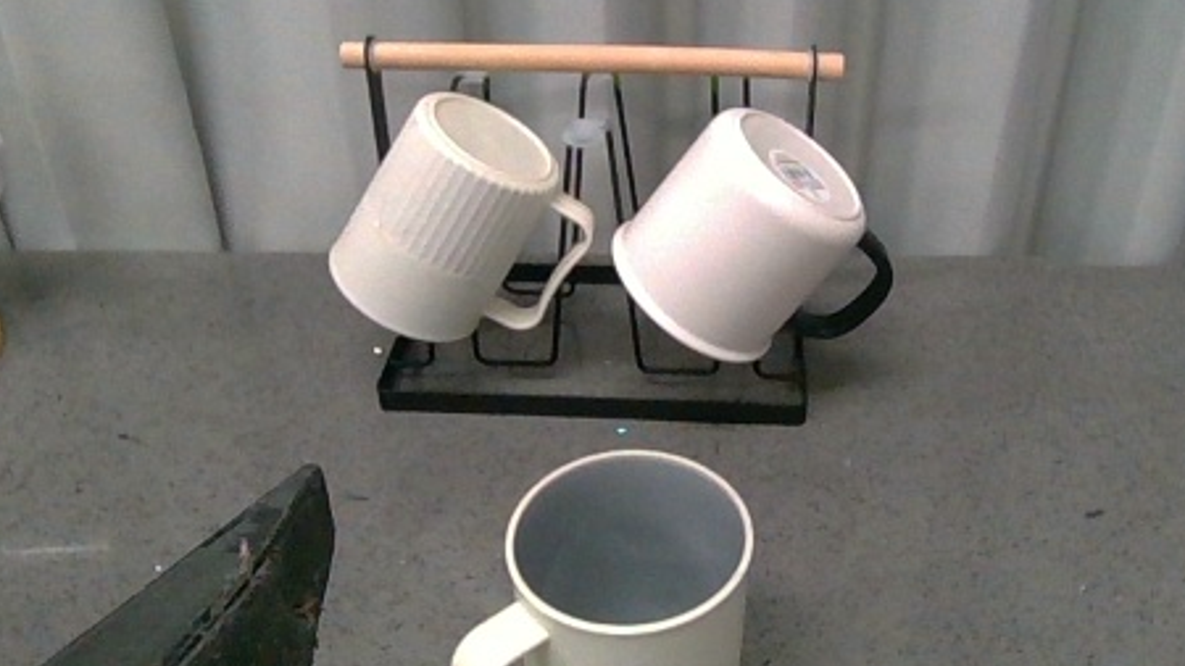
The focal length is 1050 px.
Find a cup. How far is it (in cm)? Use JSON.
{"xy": [630, 546], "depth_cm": 40.9}
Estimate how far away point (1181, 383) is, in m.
0.585
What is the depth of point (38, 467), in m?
0.514
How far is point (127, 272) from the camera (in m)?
0.674
